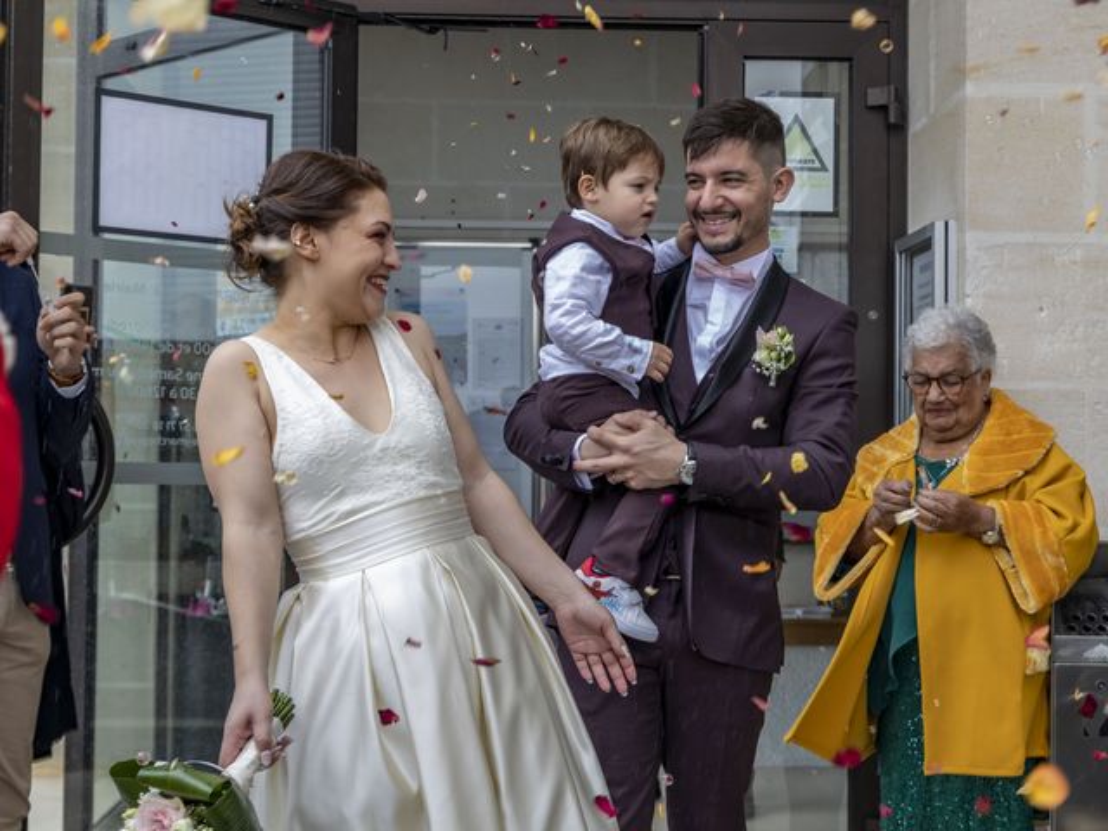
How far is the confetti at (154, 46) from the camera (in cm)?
500.0
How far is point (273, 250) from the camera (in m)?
3.143
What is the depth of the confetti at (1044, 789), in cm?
439.5
